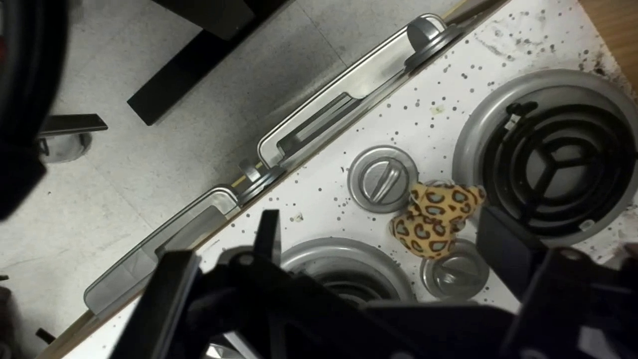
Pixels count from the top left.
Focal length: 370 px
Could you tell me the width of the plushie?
4.5 cm

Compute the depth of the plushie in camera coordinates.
25.5 cm

